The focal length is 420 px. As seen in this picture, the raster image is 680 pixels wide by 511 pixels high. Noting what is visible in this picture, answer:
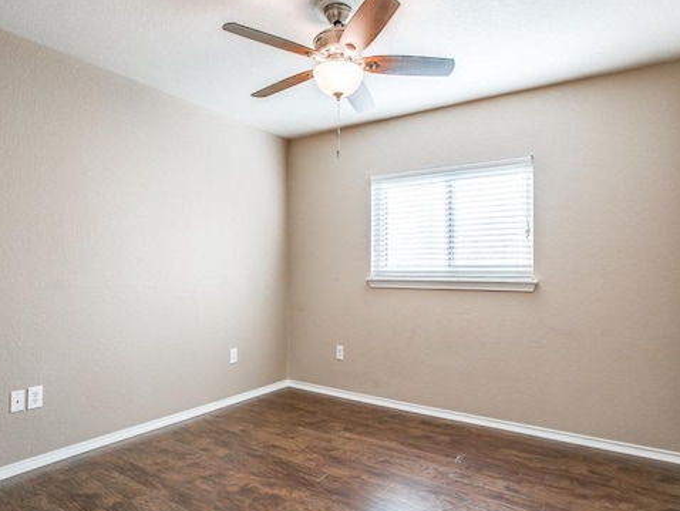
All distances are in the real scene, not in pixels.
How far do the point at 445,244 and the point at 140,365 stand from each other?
2362 mm

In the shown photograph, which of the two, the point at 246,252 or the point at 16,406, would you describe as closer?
the point at 16,406

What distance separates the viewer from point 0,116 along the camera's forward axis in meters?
2.36

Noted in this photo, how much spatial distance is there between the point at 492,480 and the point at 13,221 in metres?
2.94

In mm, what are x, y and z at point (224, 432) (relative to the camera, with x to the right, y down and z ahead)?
(-787, 1216, 2917)

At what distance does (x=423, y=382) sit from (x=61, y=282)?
99.8 inches

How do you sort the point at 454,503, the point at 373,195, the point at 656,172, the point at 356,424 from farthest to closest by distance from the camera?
the point at 373,195
the point at 356,424
the point at 656,172
the point at 454,503

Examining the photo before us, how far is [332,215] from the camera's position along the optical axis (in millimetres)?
3817

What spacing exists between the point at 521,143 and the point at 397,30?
48.9 inches

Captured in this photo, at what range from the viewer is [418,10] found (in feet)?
6.60

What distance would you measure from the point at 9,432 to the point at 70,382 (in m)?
0.35

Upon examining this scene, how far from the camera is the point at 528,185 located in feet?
9.32

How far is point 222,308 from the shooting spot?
3.50 meters

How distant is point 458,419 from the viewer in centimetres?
304

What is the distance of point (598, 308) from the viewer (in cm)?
255

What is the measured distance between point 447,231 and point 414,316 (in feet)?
2.38

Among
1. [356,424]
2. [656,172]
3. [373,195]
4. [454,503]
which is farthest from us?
[373,195]

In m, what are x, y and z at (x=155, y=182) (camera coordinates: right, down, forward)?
(-1.30, -0.51, 3.06)

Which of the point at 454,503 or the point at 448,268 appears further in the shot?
the point at 448,268

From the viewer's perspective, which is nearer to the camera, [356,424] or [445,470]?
[445,470]

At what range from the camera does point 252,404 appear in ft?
11.5

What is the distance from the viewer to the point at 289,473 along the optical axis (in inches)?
90.5

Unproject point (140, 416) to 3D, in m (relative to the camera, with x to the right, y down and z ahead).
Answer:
(-1.36, 1.10, 2.94)
